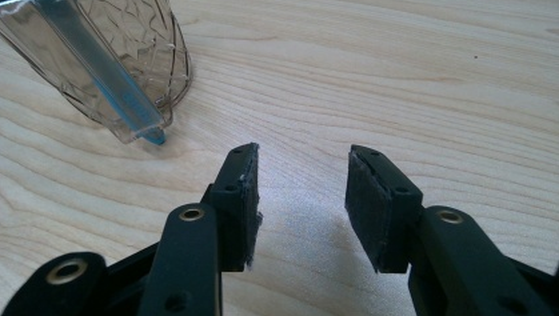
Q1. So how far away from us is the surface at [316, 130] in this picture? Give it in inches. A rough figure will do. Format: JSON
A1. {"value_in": 6}

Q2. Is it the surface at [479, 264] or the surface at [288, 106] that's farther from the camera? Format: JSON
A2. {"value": "surface at [288, 106]"}

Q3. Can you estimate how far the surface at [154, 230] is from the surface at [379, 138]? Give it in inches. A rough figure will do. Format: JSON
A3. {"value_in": 4}

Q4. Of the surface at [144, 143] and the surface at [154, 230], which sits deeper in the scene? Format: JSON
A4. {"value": "surface at [144, 143]"}

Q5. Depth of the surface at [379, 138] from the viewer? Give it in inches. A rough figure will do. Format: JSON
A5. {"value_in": 6}

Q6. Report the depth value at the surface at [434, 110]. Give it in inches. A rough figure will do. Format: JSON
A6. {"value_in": 6}

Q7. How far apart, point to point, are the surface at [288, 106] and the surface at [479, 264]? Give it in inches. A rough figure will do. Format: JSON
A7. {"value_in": 5}

